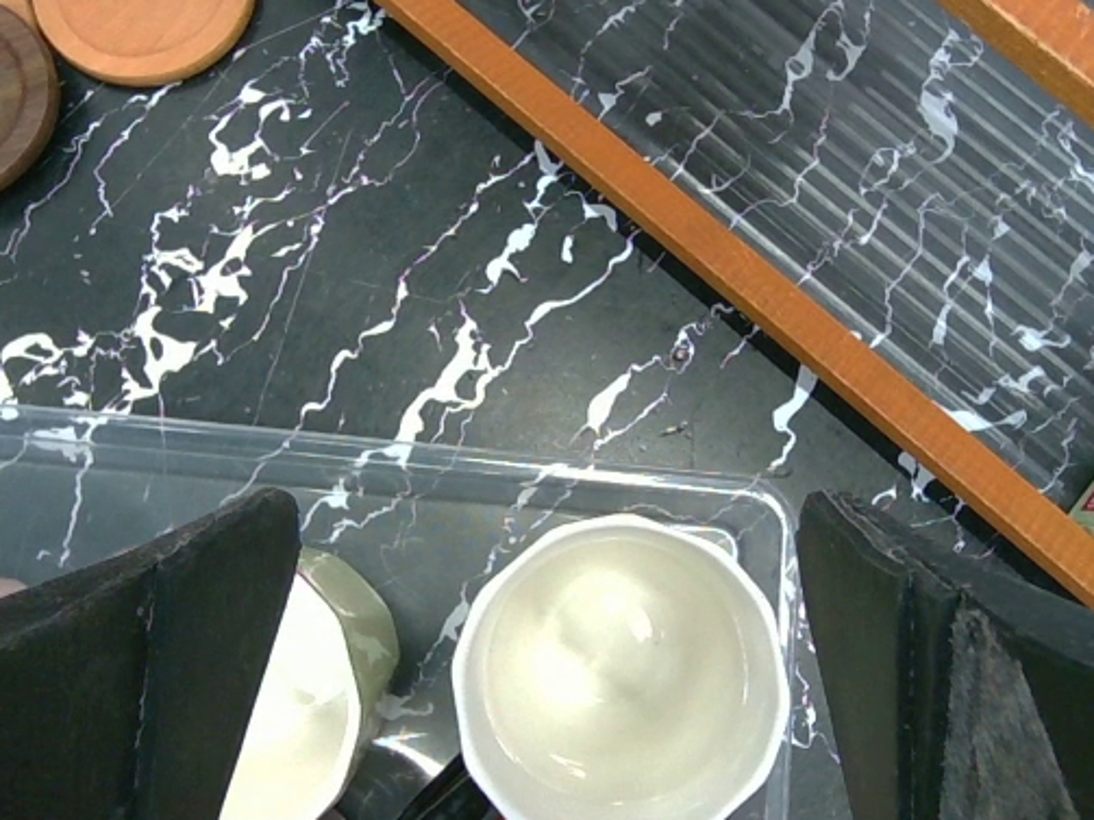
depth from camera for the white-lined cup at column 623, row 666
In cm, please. ~23.1cm
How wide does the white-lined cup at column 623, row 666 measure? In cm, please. ~8.2cm
